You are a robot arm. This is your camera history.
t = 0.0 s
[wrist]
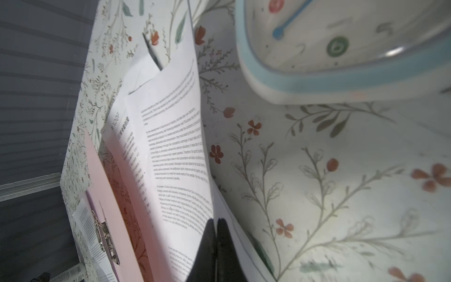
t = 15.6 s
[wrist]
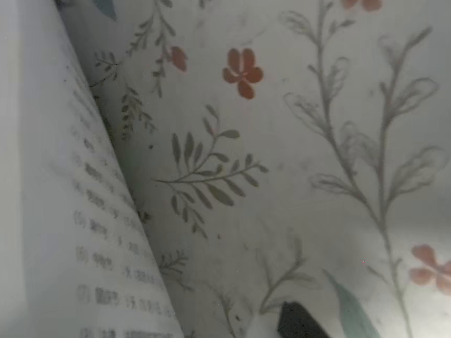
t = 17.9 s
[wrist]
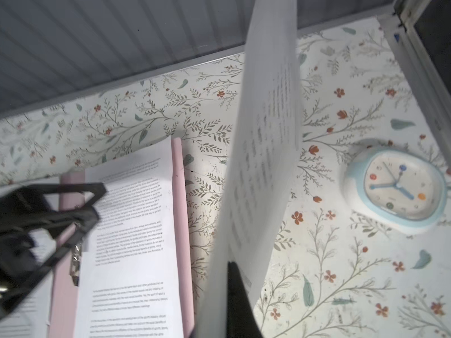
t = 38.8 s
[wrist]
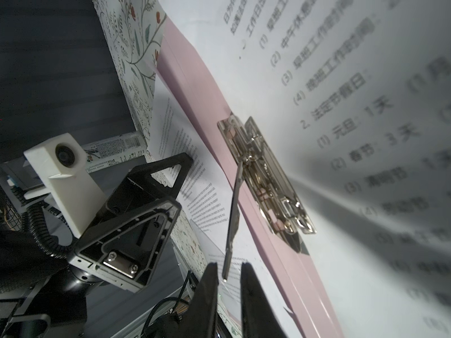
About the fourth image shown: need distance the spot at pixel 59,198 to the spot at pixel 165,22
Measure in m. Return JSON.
{"estimate_m": 0.167}
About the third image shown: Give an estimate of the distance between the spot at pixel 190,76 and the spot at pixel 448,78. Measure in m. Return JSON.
{"estimate_m": 0.460}
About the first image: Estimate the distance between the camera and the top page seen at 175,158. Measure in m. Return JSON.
{"estimate_m": 0.190}
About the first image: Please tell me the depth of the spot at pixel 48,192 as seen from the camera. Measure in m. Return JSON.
{"estimate_m": 0.729}
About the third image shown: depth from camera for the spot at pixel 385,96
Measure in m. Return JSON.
{"estimate_m": 0.301}
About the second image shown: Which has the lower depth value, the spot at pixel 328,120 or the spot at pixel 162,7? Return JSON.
{"estimate": "spot at pixel 328,120"}
